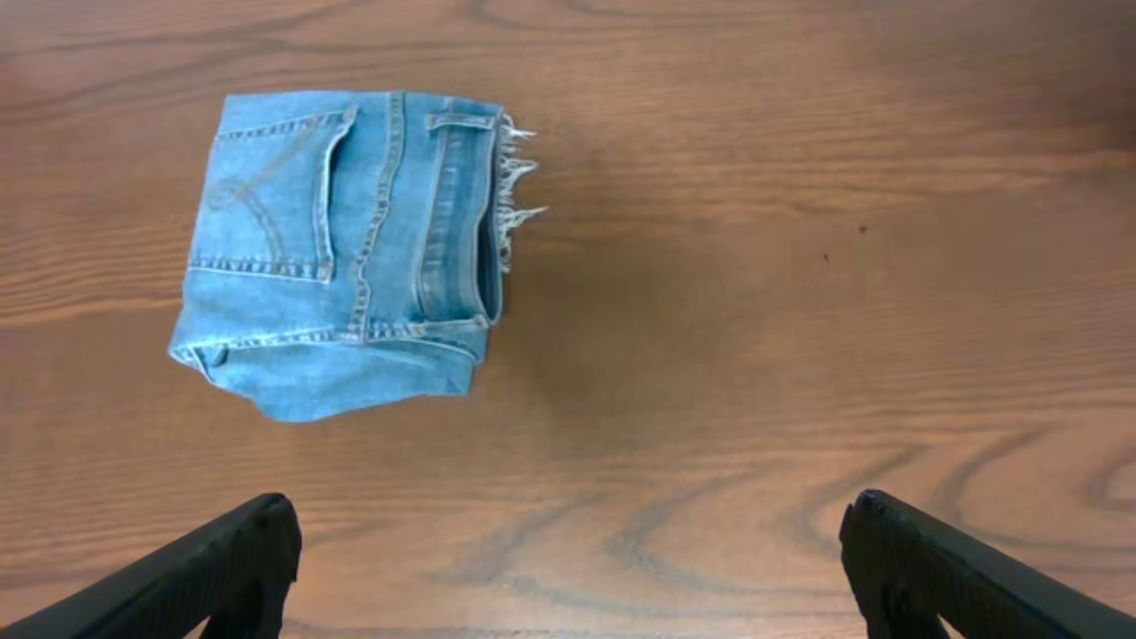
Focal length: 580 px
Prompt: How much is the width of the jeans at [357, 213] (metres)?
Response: About 0.23 metres, judging by the image.

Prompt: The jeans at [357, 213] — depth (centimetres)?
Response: 39 centimetres.

